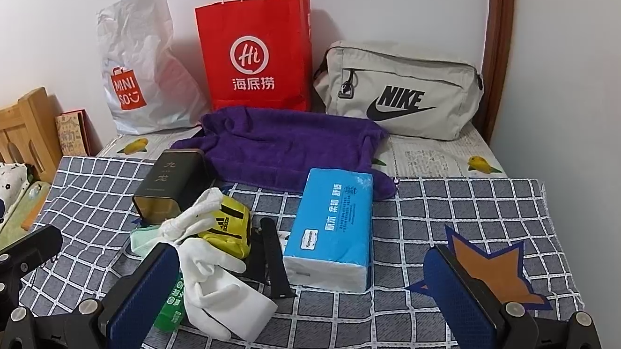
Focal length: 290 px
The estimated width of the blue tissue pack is eighty-eight millimetres.
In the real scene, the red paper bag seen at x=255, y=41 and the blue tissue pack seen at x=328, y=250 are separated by four hundred fifty-one millimetres, point to point.
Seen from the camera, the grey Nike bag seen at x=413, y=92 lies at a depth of five hundred forty-one millimetres.
